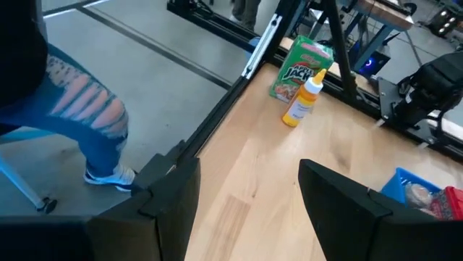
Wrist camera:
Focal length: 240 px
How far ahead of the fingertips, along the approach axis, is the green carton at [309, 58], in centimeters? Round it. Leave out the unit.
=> 34
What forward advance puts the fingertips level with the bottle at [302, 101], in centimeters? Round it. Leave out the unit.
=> 30
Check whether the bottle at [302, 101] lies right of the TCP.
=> yes
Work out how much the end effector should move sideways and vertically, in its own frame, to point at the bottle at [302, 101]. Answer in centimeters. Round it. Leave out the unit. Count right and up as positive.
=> 11, -4
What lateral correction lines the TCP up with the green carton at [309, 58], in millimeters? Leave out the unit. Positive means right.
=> 128
